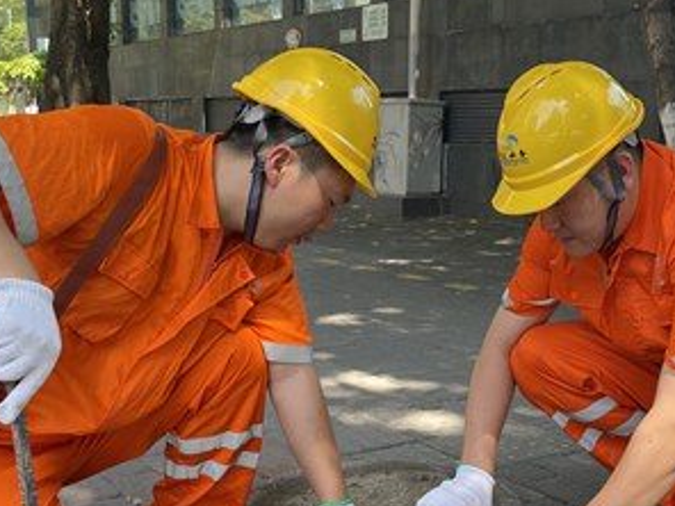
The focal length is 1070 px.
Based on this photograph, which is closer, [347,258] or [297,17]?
[347,258]

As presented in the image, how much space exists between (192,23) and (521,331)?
16.9 metres

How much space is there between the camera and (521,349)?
2650 mm

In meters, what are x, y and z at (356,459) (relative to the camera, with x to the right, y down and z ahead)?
(0.07, 0.68, 3.52)

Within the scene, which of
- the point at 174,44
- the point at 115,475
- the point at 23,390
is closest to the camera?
the point at 23,390

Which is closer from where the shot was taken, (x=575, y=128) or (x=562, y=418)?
(x=575, y=128)

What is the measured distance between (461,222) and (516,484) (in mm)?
8849

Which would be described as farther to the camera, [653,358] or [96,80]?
[96,80]

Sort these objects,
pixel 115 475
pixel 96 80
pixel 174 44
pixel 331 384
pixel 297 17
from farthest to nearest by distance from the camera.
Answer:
1. pixel 174 44
2. pixel 297 17
3. pixel 96 80
4. pixel 331 384
5. pixel 115 475

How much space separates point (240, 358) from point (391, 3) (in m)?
11.2

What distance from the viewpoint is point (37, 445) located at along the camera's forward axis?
224cm

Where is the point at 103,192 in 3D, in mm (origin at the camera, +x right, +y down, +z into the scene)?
(-457, -118, 2160)

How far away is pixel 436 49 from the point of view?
41.2 feet

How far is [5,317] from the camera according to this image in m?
1.84

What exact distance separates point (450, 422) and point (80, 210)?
6.99ft

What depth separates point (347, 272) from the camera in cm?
835

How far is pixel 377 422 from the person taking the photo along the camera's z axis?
3963mm

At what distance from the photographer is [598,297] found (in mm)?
2462

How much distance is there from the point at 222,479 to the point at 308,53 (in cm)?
100

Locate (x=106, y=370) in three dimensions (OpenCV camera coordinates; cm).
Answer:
(-49, 25, 231)

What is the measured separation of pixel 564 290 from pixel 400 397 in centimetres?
186

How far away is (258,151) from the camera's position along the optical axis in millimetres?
2248

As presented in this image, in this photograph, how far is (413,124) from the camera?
11950 millimetres
